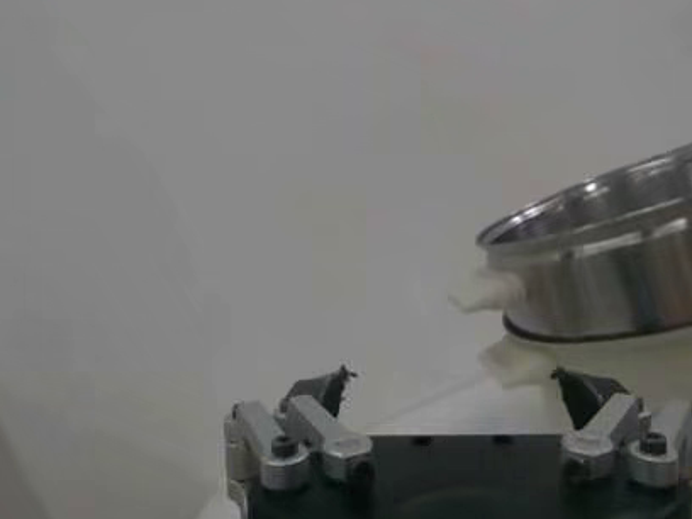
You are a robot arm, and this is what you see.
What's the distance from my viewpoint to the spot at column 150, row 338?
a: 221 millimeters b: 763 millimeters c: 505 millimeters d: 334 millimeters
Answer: b
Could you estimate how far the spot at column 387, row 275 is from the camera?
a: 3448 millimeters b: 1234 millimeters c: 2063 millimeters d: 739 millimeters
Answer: d
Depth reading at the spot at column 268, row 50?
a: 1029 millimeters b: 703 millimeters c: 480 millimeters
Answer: b
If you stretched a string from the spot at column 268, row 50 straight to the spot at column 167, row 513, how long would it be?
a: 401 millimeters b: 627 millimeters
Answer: b
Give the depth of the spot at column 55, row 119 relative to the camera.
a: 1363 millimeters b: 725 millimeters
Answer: b
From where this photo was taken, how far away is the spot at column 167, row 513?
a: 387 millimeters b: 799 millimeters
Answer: b
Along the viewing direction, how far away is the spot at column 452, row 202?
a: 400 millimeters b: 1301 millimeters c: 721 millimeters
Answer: c
